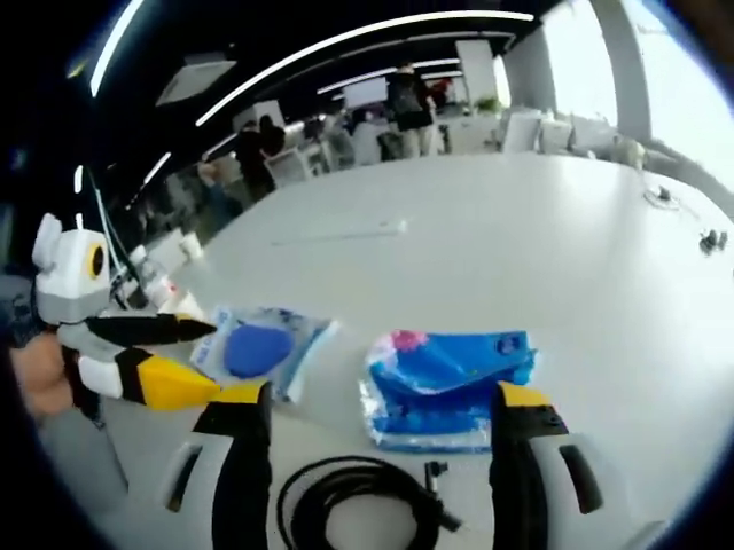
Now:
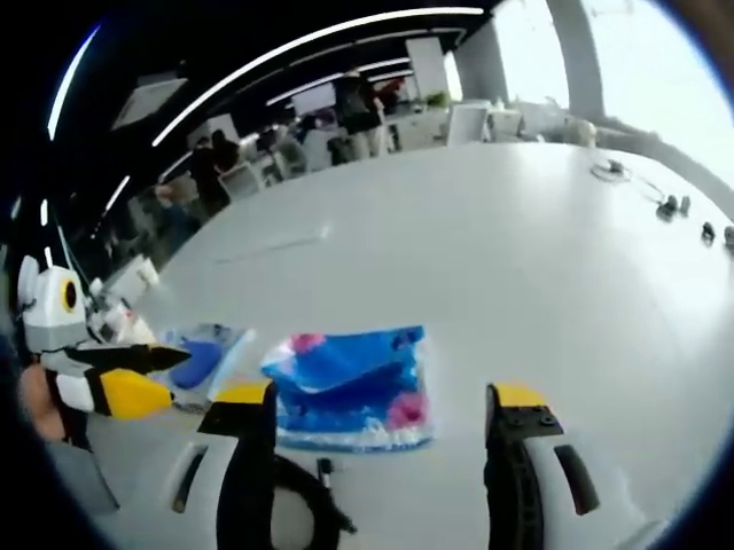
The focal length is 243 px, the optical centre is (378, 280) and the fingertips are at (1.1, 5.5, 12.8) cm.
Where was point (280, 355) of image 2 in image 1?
[383, 352]
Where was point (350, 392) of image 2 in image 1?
[460, 393]
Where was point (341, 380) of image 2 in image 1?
[459, 382]
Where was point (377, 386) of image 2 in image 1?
[486, 388]
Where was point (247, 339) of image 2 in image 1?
[332, 331]
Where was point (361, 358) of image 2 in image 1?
[470, 360]
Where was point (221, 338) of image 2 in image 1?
[292, 326]
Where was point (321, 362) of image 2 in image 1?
[430, 362]
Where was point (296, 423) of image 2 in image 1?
[397, 424]
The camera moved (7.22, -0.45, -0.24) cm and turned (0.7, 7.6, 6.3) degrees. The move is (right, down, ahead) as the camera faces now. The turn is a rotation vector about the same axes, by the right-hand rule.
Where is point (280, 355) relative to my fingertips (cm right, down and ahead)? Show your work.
In image 1: (383, 352)
Lens distortion: too large to triangulate
Depth by eye ≈ 20.1 cm
Right of the camera ≈ -8.9 cm
Down from the camera ≈ 6.9 cm
From the fingertips = (right, down, depth) − fingertips = (-8.9, 6.9, 20.1) − (1.1, 5.5, 12.8) = (-10.0, 1.4, 7.3) cm
Would closing now pinch that exact spot? no
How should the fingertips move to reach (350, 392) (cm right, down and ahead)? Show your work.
In image 1: (460, 393)
Lens distortion: too large to triangulate
Depth by eye ≈ 16.8 cm
Right of the camera ≈ -2.1 cm
Down from the camera ≈ 8.4 cm
From the fingertips = (right, down, depth) − fingertips = (-2.1, 8.4, 16.8) − (1.1, 5.5, 12.8) = (-3.2, 2.9, 4.0) cm
Would closing now pinch that exact spot? no
